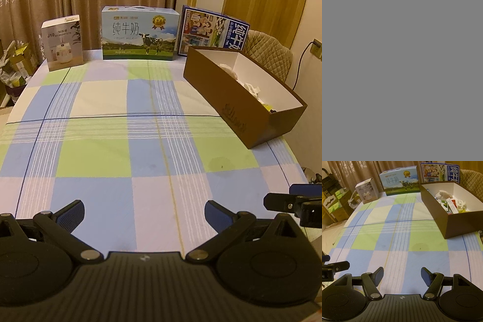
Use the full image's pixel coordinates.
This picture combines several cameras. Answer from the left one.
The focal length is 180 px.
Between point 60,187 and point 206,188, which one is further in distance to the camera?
point 206,188

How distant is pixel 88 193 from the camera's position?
11.71 inches

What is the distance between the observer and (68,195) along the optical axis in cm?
28.9

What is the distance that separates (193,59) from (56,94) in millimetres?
418

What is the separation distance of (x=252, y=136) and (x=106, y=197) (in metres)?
0.338

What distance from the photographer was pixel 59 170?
0.315 meters

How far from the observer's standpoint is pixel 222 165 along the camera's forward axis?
37.6cm

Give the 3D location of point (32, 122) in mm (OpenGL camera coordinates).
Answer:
(-319, 96, -374)

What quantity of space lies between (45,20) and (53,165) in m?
1.491

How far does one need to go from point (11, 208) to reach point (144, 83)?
475 mm

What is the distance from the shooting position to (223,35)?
58.5cm

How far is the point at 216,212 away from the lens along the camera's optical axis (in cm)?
11.5

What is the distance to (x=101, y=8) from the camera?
3.353 feet

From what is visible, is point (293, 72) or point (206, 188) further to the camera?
point (293, 72)

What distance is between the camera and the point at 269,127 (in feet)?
1.216

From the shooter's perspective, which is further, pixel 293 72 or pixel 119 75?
pixel 293 72

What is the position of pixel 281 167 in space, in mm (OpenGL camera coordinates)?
(308, -18, -395)
